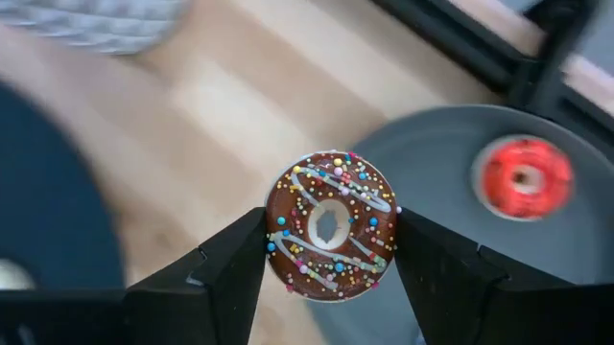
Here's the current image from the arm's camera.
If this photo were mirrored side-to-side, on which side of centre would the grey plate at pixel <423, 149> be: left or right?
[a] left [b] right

a

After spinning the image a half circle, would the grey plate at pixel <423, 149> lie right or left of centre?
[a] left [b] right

a

